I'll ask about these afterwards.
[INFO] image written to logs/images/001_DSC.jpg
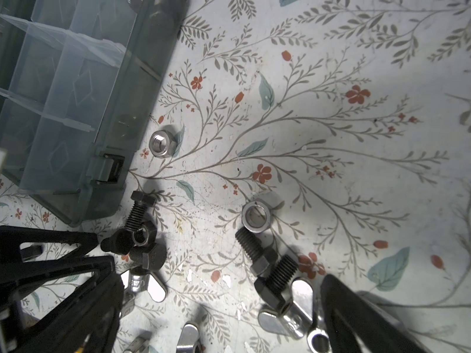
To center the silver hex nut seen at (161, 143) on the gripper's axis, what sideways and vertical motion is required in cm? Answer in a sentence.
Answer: Before approaching the silver hex nut seen at (161, 143), the arm must first move 6.0 cm to the left and 2.0 cm up.
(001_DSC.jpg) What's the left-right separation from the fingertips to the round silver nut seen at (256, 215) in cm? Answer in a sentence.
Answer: The lateral move that lines the hand up with the round silver nut seen at (256, 215) is 3.1 cm to the right.
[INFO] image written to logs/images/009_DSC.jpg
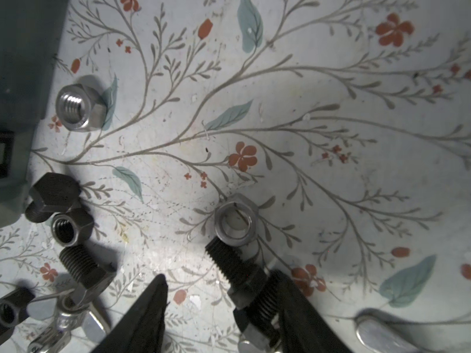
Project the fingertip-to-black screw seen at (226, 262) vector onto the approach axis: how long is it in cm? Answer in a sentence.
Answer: The axial distance from the jaws to the black screw seen at (226, 262) is 1.3 cm.
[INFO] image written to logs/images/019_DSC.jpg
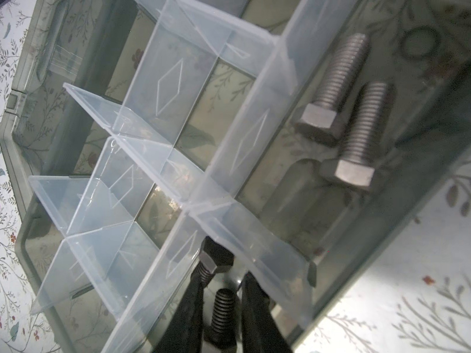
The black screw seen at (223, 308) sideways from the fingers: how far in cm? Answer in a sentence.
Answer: For the fingers to line up with the black screw seen at (223, 308), the hand should shift 0.2 cm to the right.
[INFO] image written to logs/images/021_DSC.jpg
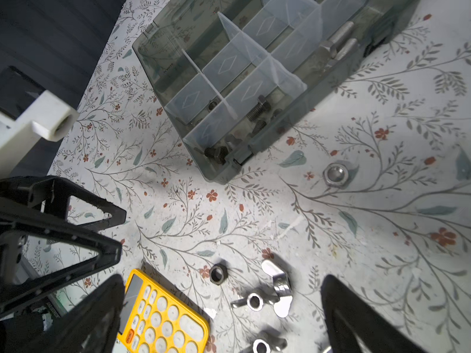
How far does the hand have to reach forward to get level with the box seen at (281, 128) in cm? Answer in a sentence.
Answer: Measured along the approach axis, the fingertips are short of the box seen at (281, 128) by 17.8 cm.
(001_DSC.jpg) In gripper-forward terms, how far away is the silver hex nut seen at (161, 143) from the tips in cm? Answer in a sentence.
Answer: Only counting the approach direction, the silver hex nut seen at (161, 143) is forward of the fingertip plane by 13.4 cm.
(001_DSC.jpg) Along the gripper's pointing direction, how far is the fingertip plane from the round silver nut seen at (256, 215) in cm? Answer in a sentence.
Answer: Moving straight along its axis, the tool tip reaches the level of the round silver nut seen at (256, 215) after 7.2 cm.
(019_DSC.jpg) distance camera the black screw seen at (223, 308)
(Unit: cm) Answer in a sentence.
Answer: The estimated depth of the black screw seen at (223, 308) from the camera is 12.5 cm.
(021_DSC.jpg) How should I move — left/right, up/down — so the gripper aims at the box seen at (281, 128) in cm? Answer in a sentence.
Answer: To point right at the box seen at (281, 128), I need to shift 7.5 cm to the right and 2.2 cm up.
